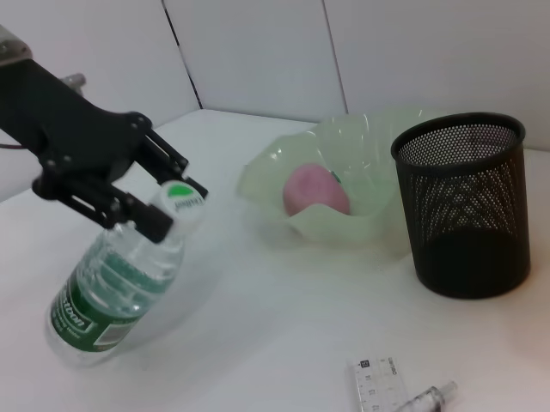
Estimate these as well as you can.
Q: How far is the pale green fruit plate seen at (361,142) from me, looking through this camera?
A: Somewhere near 561 mm.
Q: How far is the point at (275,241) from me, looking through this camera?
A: Somewhere near 497 mm.
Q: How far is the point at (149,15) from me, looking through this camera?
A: Somewhere near 919 mm.
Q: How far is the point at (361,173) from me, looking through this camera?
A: Somewhere near 562 mm.
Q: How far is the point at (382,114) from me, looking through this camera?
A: Somewhere near 545 mm.
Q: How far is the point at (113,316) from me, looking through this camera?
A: Somewhere near 336 mm.
